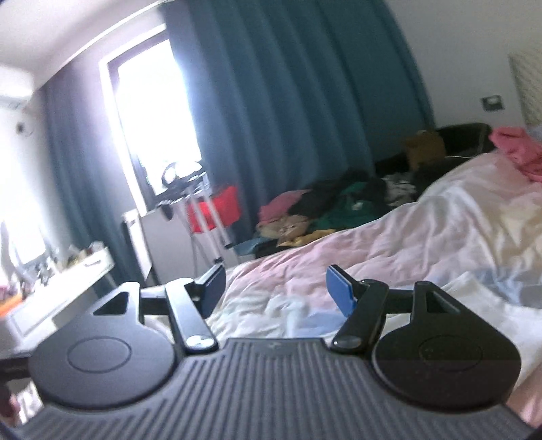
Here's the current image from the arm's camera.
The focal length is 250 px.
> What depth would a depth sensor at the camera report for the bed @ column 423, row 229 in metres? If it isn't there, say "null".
0.54
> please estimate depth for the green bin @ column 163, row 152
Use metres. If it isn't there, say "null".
null
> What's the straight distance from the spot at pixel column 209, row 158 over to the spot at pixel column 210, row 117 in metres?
0.31
